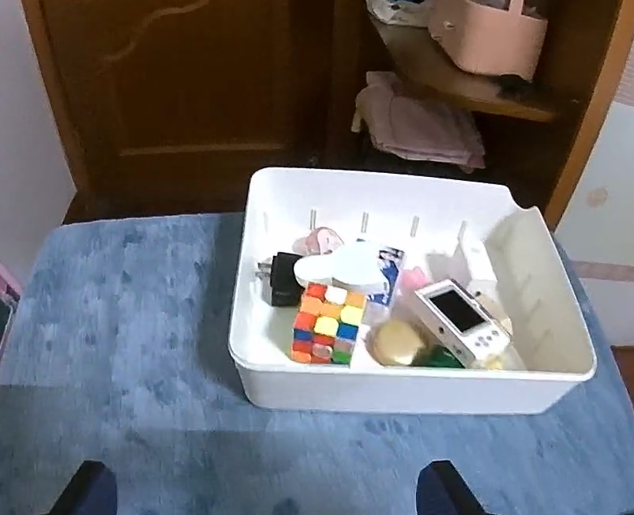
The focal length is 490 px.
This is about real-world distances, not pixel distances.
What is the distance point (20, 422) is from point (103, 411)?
0.084m

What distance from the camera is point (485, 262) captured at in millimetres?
462

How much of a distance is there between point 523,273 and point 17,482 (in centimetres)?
53.8

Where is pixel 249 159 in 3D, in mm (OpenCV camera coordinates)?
(-203, -310, 1493)

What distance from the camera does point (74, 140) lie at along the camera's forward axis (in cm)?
136.4

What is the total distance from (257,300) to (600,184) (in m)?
0.747

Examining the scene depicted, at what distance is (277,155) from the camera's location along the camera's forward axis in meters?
1.492

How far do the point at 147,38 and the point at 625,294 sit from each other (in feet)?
4.663

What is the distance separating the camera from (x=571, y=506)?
34.2 cm

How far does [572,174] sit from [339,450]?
69.5 cm

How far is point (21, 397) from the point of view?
1.236ft

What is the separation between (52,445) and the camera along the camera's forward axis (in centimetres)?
34.9

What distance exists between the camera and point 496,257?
21.25 inches

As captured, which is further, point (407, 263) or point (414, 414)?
point (407, 263)

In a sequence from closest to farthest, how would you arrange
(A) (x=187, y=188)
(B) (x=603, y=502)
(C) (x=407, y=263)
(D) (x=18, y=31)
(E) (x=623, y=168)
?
(B) (x=603, y=502) → (C) (x=407, y=263) → (E) (x=623, y=168) → (D) (x=18, y=31) → (A) (x=187, y=188)

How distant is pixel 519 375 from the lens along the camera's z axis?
0.342 m

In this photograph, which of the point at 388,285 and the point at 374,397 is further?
the point at 388,285

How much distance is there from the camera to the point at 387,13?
99.3 centimetres

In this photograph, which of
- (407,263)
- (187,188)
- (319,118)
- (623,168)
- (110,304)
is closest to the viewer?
(110,304)

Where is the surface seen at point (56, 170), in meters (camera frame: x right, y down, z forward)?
(-0.781, -0.296, 1.324)

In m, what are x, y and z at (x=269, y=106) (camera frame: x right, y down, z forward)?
(-0.128, -0.445, 1.371)

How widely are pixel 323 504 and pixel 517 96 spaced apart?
0.769 meters

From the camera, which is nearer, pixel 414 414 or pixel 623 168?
pixel 414 414
